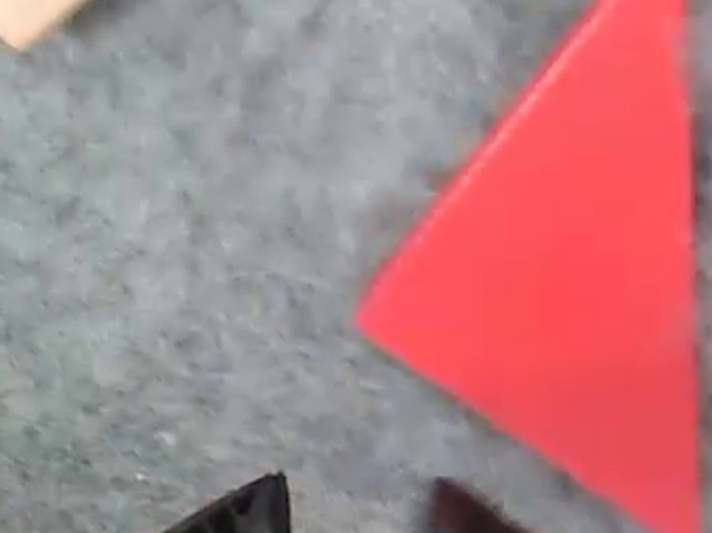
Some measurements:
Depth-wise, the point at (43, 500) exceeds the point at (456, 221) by 1.6 inches.
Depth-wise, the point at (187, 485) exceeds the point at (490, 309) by 1.2 inches.
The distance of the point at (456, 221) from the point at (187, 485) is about 2.9 inches.
